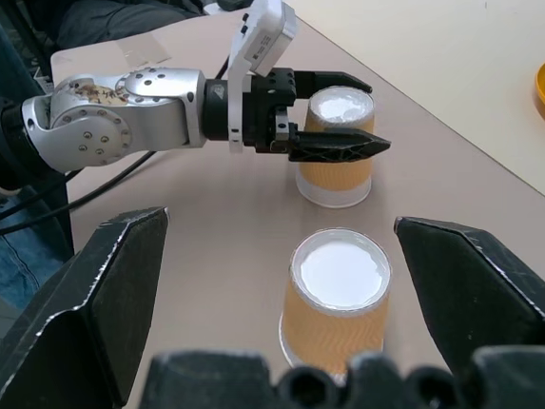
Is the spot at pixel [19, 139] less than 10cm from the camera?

Nope.

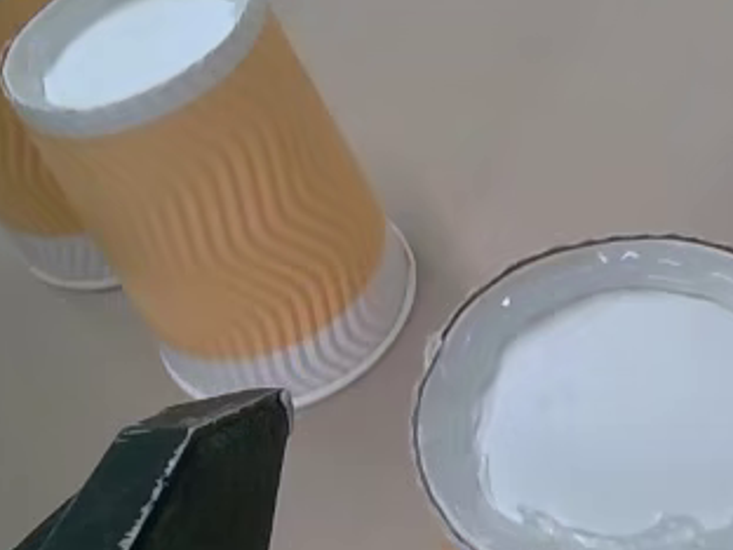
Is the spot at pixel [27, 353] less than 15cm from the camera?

Nope.

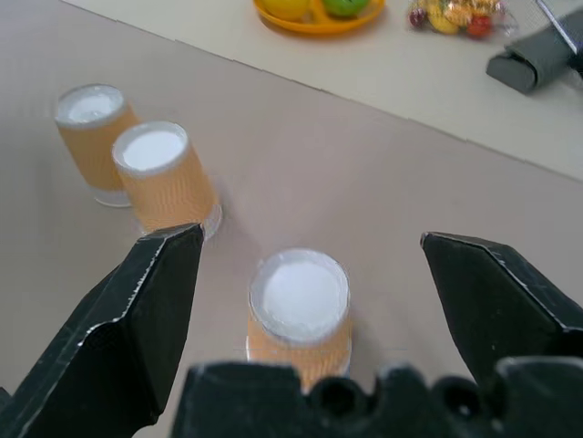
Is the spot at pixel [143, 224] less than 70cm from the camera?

Yep.

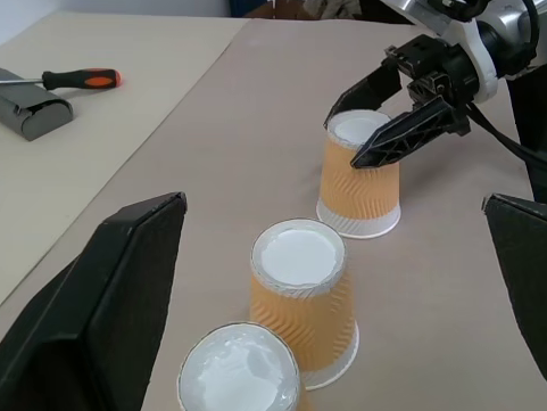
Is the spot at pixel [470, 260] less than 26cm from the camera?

Nope.

